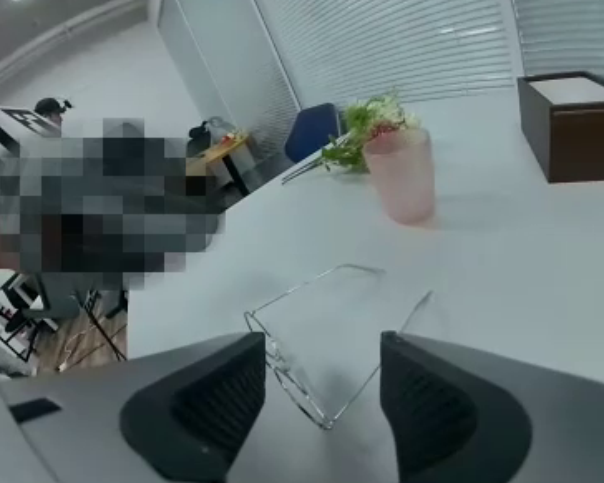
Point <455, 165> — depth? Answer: approximately 0.335 metres
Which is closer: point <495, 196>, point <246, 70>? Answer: point <495, 196>
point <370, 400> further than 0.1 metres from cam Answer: yes
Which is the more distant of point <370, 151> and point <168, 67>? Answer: point <168, 67>
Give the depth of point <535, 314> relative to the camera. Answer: approximately 0.139 metres
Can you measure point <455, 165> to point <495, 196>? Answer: approximately 0.110 metres
